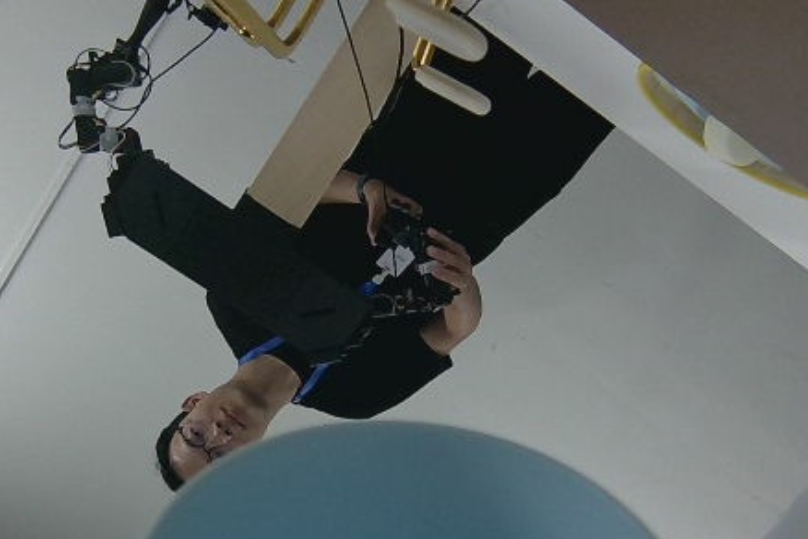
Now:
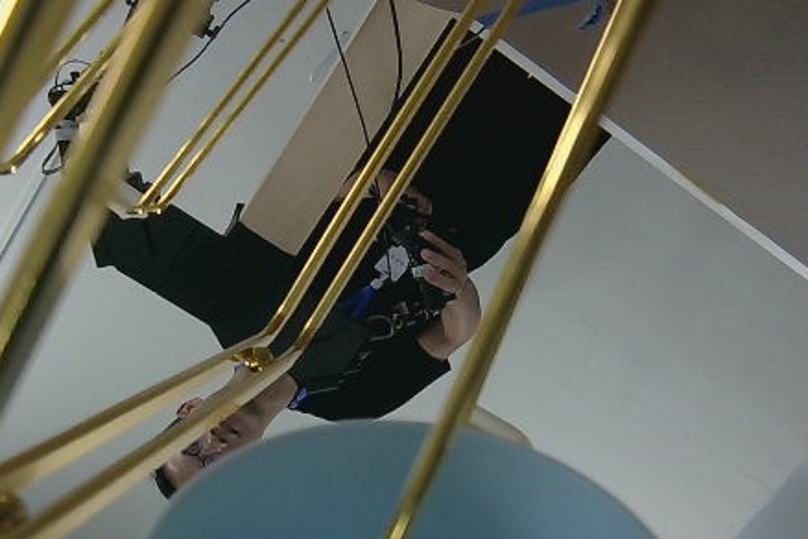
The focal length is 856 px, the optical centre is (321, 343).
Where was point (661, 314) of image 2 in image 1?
[664, 332]
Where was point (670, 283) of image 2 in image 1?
[673, 301]
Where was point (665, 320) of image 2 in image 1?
[668, 338]
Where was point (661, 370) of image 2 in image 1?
[665, 388]
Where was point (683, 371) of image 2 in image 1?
[687, 390]
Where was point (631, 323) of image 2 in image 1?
[635, 341]
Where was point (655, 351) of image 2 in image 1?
[659, 369]
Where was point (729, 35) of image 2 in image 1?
out of view
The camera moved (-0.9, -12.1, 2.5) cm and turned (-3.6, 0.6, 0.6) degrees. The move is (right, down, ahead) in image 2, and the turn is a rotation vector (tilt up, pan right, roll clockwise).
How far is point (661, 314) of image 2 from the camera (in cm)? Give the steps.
Same point in image 1: (664, 332)
Lens distortion: small
With the camera's turn undone = (664, 332) rotated by (3.6, -0.6, -0.6) degrees = (654, 275)
Shift in y = 275 - 314 = -39 px
Pixels from centre = 275 - 343 = -68 px
Depth = (focal length * move down - pixels from centre * move ahead) / shift = (856 * (-12.1) - (-68) * 2.5) / (-39) = (-10357.6 - (-170)) / (-39) = -10187.6 / (-39) = 261.2 cm
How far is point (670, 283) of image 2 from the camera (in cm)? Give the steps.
Same point in image 1: (673, 301)
Lens distortion: small
With the camera's turn undone = (673, 301) rotated by (3.6, -0.6, -0.6) degrees = (664, 243)
Shift in y = 243 - 283 = -40 px
Pixels from centre = 243 - 343 = -100 px
Depth = (focal length * move down - pixels from centre * move ahead) / shift = (856 * (-12.1) - (-100) * 2.5) / (-40) = (-10357.6 - (-250)) / (-40) = -10107.6 / (-40) = 252.7 cm
